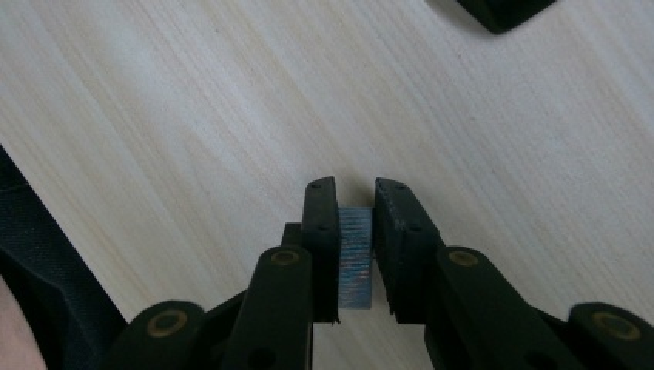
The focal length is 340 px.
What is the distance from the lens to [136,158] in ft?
0.413

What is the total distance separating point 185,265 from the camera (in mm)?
128

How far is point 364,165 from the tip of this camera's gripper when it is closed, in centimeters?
1.4

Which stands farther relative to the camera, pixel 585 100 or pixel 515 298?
pixel 585 100

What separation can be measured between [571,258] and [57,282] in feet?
0.645

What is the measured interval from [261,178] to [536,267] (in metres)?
0.099

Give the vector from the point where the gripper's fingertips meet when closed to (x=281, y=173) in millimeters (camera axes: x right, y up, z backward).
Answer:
(-25, 11, -7)

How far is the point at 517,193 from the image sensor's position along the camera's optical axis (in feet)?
0.363

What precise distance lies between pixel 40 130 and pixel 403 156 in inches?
5.45

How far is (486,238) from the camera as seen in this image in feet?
0.372

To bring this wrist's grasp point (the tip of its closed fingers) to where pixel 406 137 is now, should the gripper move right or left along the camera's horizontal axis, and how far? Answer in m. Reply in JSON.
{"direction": "right", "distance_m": 0.018}

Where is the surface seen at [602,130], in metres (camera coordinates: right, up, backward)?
(0.088, 0.017, -0.106)

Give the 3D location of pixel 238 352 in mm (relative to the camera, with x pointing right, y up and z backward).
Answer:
(-13, -24, -49)

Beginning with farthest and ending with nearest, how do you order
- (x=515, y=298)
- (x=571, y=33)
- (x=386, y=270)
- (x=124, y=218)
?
(x=124, y=218), (x=571, y=33), (x=386, y=270), (x=515, y=298)

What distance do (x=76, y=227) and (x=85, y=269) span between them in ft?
0.062

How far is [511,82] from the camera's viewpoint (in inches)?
4.24

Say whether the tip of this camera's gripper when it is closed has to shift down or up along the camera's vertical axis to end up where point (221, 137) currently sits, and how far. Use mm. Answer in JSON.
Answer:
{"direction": "up", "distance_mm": 23}

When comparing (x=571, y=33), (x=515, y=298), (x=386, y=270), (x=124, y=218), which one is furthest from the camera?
(x=124, y=218)

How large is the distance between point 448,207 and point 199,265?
0.306 feet

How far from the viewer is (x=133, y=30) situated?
121 mm

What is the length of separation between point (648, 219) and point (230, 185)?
5.49 inches

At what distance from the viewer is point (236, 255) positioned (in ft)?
0.409

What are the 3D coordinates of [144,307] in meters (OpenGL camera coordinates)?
(-0.072, -0.049, -0.132)

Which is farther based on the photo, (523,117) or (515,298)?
(523,117)

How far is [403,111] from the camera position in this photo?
4.44 inches

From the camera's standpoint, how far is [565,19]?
10.4 centimetres
